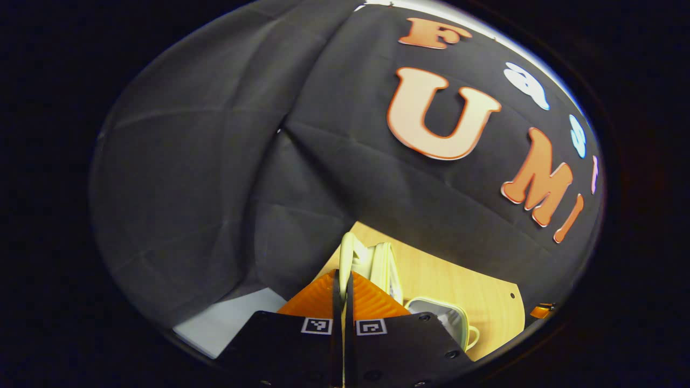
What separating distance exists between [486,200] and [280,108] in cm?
87.0

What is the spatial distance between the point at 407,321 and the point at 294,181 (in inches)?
27.50

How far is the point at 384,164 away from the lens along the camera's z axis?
1.978 ft

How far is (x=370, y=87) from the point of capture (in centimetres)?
48.9

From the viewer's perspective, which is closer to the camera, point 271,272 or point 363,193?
point 363,193

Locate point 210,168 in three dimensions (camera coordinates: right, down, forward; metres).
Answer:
(-0.427, -0.103, 0.420)

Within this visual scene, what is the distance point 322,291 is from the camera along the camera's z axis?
10.0cm

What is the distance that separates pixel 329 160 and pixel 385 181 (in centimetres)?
23.5

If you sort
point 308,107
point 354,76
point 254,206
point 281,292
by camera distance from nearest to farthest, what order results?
point 354,76
point 308,107
point 254,206
point 281,292

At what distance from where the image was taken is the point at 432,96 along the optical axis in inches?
17.03

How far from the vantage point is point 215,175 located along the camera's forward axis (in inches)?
17.61

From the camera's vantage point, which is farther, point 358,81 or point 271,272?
point 271,272

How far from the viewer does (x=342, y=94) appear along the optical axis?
20.65 inches

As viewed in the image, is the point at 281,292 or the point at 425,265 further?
the point at 281,292

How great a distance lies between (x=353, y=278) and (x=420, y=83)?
65.0cm

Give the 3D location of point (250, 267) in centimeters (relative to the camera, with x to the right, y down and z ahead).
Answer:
(-52.5, 44.1, 78.5)

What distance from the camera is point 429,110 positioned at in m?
0.462

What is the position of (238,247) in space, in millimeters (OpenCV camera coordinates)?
(-496, 267, 665)

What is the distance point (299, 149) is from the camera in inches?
26.09

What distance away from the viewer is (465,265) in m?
0.657

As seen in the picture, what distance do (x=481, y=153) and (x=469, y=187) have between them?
0.148 m

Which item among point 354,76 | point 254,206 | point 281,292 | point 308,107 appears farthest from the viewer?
point 281,292

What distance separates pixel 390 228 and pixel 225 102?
2.740ft
